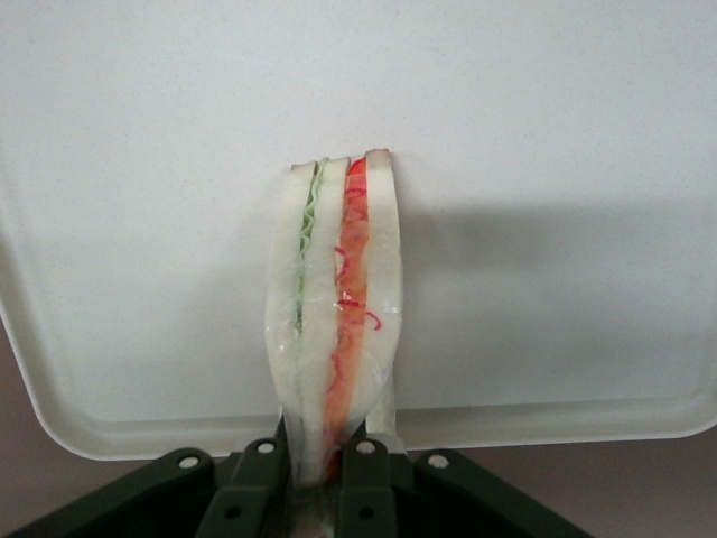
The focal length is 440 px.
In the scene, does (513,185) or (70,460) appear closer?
(513,185)

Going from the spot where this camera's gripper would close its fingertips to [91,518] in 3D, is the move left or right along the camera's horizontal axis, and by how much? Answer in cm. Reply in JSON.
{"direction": "left", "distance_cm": 4.4}

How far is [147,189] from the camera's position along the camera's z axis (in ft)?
0.700

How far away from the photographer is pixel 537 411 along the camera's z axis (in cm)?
24.2

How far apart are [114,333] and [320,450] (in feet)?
0.543

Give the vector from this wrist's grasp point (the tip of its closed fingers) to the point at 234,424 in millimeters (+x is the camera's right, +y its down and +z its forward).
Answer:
(-61, 34, 87)

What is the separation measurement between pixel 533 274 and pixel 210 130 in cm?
17.2

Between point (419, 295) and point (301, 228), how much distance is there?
0.263ft

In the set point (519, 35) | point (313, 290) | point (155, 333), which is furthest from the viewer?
point (155, 333)

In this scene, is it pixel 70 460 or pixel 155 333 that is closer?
pixel 155 333

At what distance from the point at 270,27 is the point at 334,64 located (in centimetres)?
3.2

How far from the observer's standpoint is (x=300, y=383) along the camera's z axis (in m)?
0.136

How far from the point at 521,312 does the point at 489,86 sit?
0.111 meters

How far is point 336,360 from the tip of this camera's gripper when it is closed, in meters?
0.035

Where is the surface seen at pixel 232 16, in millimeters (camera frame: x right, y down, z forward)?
(-57, -113, 189)

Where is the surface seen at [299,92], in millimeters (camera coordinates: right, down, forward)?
(-28, -83, 197)

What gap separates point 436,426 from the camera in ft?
0.801

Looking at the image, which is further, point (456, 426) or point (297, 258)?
point (456, 426)

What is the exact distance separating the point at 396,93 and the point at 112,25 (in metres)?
0.130

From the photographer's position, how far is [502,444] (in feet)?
0.805

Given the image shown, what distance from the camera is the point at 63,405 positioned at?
0.250m

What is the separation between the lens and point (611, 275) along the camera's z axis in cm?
21.7

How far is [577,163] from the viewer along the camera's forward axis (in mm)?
201

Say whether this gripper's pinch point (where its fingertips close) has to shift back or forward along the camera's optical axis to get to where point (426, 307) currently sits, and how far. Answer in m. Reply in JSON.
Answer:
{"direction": "forward", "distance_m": 0.062}

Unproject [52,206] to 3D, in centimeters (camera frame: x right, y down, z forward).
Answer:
(-15.6, -3.4, 21.7)

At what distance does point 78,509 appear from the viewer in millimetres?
94

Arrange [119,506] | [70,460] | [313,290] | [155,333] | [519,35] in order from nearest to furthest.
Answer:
1. [119,506]
2. [313,290]
3. [519,35]
4. [155,333]
5. [70,460]
